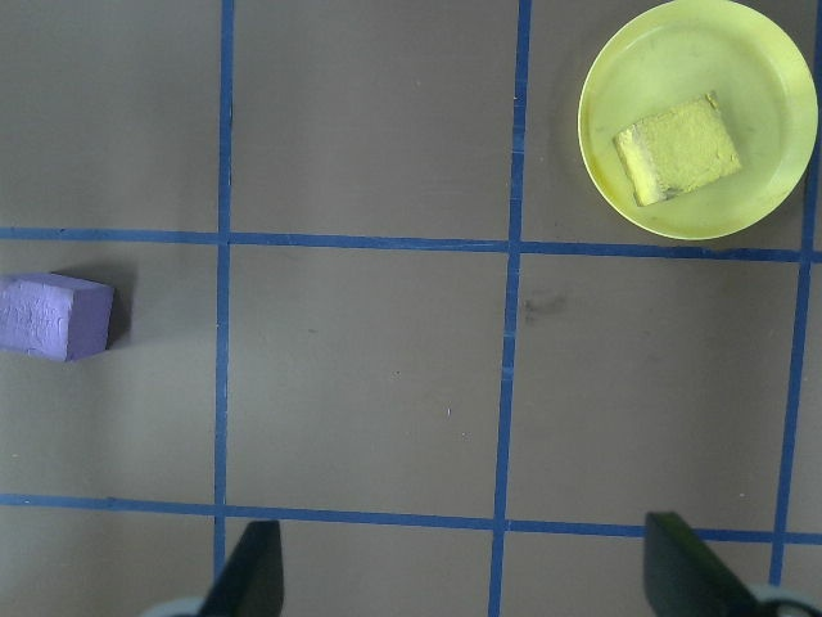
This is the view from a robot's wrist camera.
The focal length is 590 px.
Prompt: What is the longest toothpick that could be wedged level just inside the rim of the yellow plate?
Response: About 168 millimeters.

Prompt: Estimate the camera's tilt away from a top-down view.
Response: About 6°.

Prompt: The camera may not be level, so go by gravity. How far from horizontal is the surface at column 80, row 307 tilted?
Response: About 86°.

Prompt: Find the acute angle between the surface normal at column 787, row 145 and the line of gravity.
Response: About 34°.

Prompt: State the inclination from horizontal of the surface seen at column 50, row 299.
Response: About 1°.

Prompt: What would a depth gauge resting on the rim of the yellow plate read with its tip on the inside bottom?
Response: About 15 millimeters.

